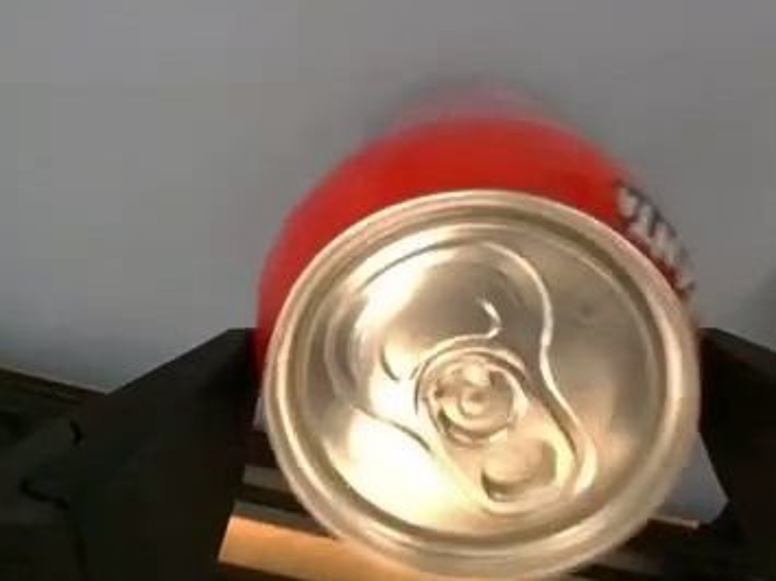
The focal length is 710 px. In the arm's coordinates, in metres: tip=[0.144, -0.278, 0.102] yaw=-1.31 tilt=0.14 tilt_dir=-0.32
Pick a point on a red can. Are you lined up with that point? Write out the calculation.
Red can: at (481, 383)
Going straight down, the gripper lands at: (475, 362)
Offset right in the picture ≈ -0.003 m
Offset up in the picture ≈ 0.008 m, after correcting for the viewing angle (in raw pixels, the point is below the landing spot)
Picture right, in the arm's axes = (cos(yaw), sin(yaw)) = (cos(-1.31), sin(-1.31)) = (0.258, -0.966)
Picture up, in the arm's axes = (-sin(yaw), cos(yaw)) = (0.966, 0.258)
Move = offset right × picture right + offset up × picture up = -0.003 × (0.258, -0.966) + 0.008 × (0.966, 0.258) = (0.007, 0.005) m
Target = tip + move = (0.144, -0.278) + (0.007, 0.005) = (0.151, -0.273) m
Length of the move = √(0.007² + 0.005²) = 0.009 m
Lined up (within 0.02 m)? 0.009 < 0.02, so yes
